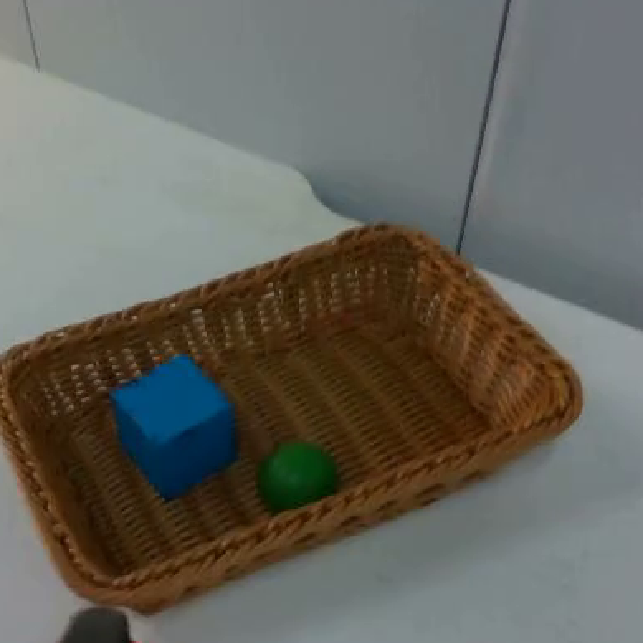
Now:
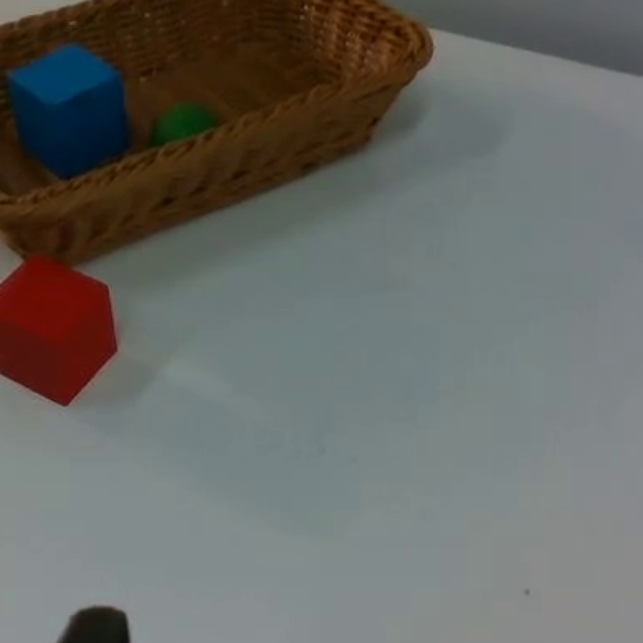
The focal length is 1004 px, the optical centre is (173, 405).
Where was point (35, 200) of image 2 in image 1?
[132, 585]
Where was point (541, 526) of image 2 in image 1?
out of view
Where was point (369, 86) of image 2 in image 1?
[506, 445]
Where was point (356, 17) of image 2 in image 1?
[493, 332]
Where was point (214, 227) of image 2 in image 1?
[322, 569]
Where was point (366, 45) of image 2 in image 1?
[502, 365]
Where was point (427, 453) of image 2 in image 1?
out of view
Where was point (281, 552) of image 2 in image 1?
out of view
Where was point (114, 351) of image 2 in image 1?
out of view
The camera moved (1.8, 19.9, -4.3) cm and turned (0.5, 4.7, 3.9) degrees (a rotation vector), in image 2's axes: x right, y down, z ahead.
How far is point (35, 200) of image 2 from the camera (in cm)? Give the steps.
Same point in image 1: (132, 585)
Lens distortion: small
Corrected for the turn = (132, 585) rotated by (-0.5, -4.7, -3.9) degrees = (62, 600)
Disparity in y = 600 - 200 = 400 px
Pixels from centre = 600 - 405 = 195 px
Depth = (focal length × move down - pixels from centre × move ahead) / disparity = (1004 × 19.9 - 195 × (-4.3)) / 400 = (19979.6 - (-838.5)) / 400 = 20818.1 / 400 = 52.0 cm
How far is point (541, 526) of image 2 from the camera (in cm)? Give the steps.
Same point in image 1: out of view, so can't triangulate
Depth by eye ≈ 46.0 cm
